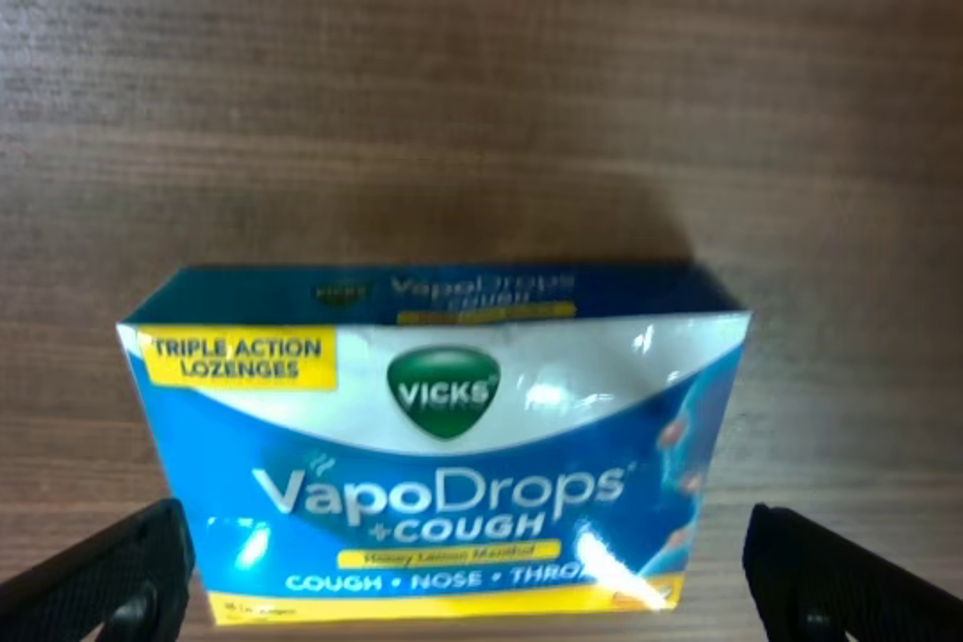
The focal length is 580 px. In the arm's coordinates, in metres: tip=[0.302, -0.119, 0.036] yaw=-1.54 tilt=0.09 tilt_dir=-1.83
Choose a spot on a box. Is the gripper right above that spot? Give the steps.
Box: pixel (436, 425)
Where the gripper would land: (475, 467)
Gap right in the image ≈ -0.008 m
Gap up in the image ≈ 0.010 m
Image right, in the arm's axes = (cos(yaw), sin(yaw)) = (cos(-1.54), sin(-1.54)) = (0.031, -1.000)
Image up, in the arm's axes = (-sin(yaw), cos(yaw)) = (1.000, 0.031)
Move = gap right × image right + gap up × image up = -0.008 × (0.031, -1.000) + 0.010 × (1.000, 0.031) = (0.010, 0.008) m
New position = tip + move = (0.302, -0.119) + (0.010, 0.008) = (0.312, -0.111) m
Distance to move = √(0.010² + 0.008²) = 0.013 m
Lined up (within 0.02 m)? 0.013 < 0.02, so yes
